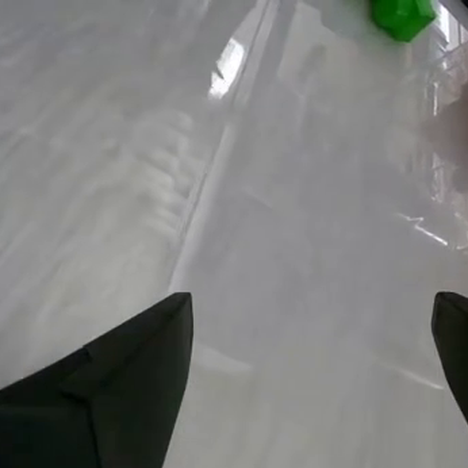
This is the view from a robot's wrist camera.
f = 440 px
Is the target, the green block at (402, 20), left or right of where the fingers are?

Pretty sure it's right.

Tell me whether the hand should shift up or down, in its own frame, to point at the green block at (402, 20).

It's up in the gripper's frame.

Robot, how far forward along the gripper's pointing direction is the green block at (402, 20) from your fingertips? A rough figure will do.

Looks like 0.30 m.

